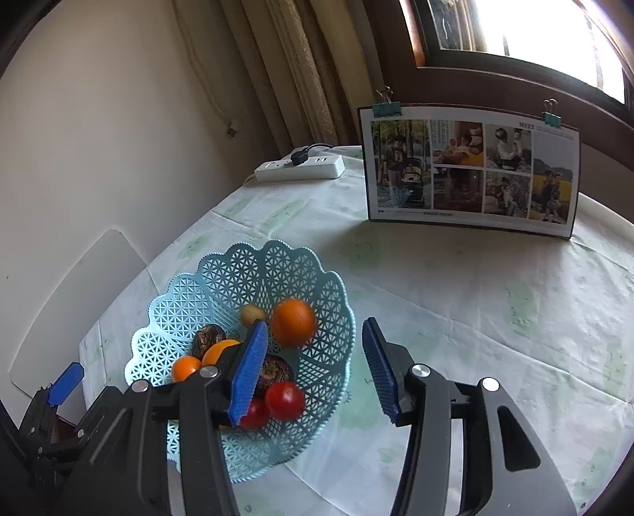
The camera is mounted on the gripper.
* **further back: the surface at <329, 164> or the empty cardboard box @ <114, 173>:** No empty cardboard box in view
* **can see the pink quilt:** N
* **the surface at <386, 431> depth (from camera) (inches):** 5
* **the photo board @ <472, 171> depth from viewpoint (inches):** 9
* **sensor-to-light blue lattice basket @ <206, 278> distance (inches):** 10
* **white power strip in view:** Y
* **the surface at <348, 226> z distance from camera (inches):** 12
